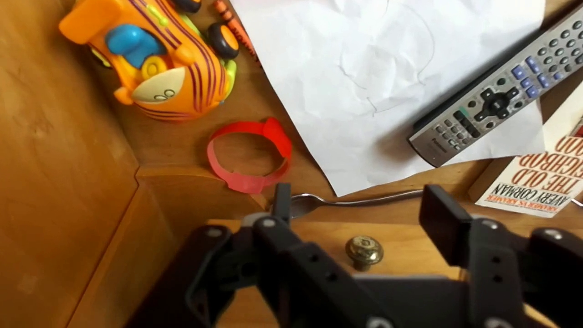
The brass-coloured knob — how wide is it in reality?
0.8 inches
